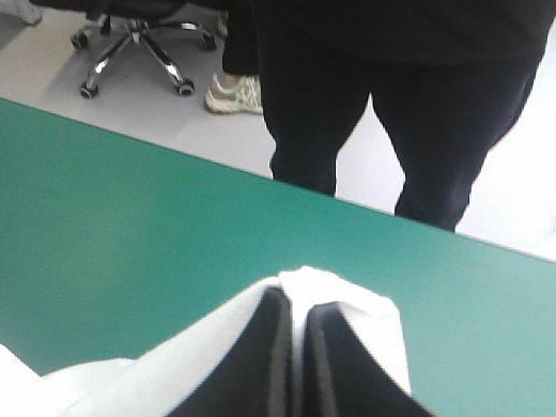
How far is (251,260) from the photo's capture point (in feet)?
1.727

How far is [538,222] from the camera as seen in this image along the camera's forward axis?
1489 millimetres

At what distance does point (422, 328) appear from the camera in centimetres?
47.9

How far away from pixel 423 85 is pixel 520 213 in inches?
37.64

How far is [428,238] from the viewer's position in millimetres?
536

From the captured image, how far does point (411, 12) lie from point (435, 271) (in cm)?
30.4

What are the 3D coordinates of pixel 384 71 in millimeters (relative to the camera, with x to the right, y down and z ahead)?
(150, -194, 737)

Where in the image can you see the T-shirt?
[346, 300]

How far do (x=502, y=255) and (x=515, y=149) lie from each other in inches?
50.08

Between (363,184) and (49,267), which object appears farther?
(363,184)

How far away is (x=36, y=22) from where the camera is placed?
7.003 ft

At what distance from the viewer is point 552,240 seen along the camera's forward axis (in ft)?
4.775

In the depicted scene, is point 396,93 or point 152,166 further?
point 396,93

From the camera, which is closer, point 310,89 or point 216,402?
point 216,402

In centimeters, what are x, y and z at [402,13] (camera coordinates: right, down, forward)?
(14.6, -22.9, 61.1)

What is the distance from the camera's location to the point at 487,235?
1.470m

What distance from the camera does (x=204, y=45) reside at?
1.995m

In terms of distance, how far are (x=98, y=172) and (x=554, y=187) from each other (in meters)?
1.402
